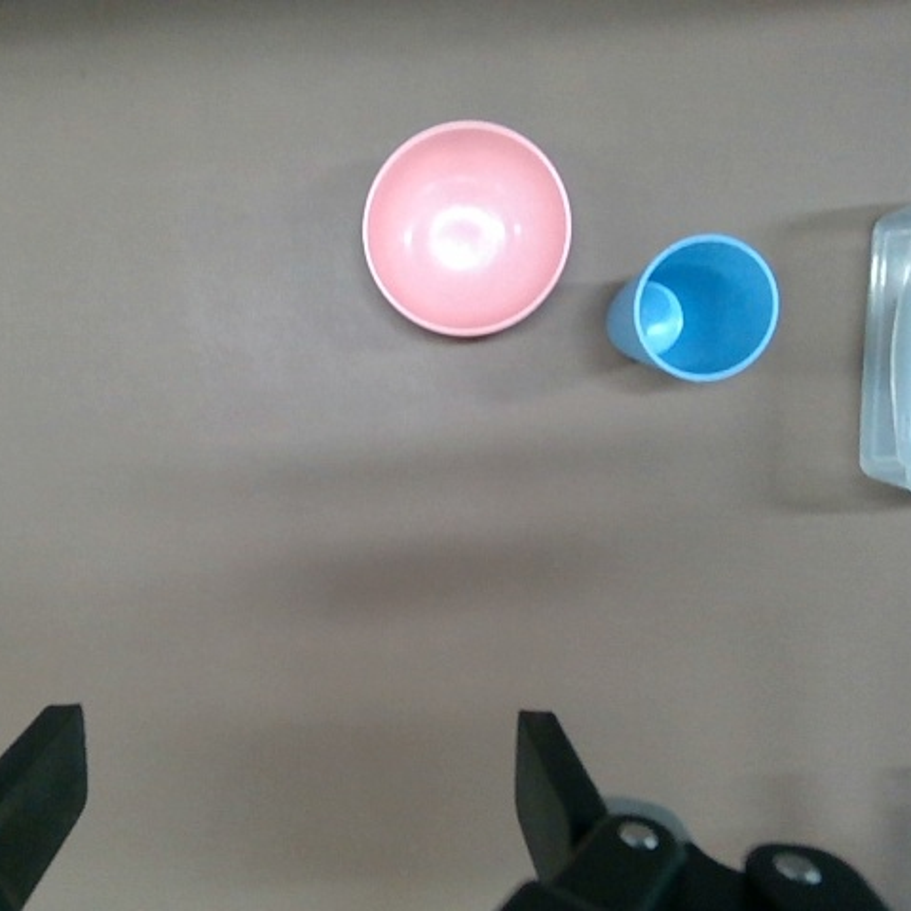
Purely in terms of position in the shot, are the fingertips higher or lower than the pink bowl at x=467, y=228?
lower

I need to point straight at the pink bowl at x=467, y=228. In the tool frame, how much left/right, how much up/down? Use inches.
3.7 inches right, 7.0 inches up

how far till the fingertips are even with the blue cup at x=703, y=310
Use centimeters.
34.4 centimeters

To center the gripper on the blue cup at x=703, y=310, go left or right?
right

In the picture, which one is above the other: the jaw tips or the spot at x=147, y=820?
the jaw tips

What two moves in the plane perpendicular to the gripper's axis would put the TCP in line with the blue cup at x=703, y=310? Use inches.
9.8 inches right, 4.8 inches up

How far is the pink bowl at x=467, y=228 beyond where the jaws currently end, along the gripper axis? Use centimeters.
37.3 centimeters

